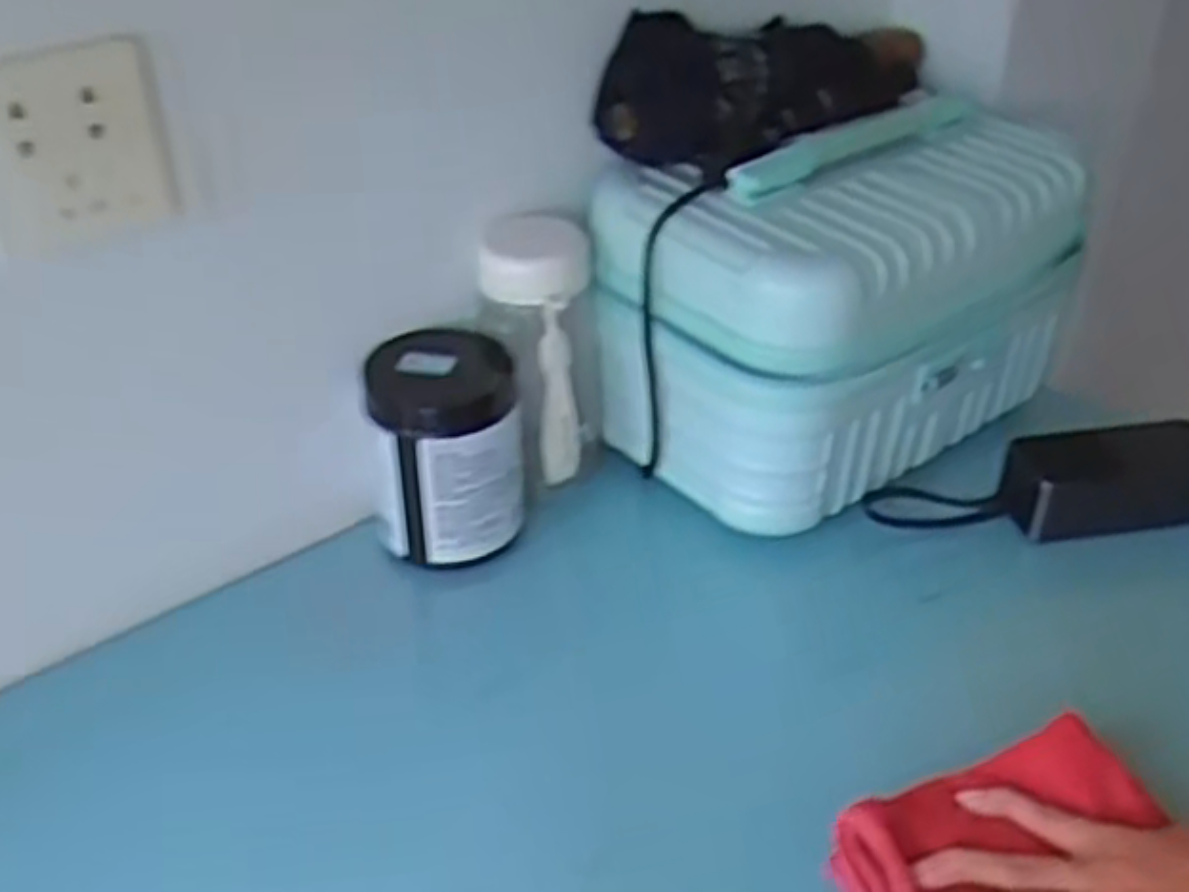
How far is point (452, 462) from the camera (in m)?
0.685
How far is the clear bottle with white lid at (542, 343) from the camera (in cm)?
75.6
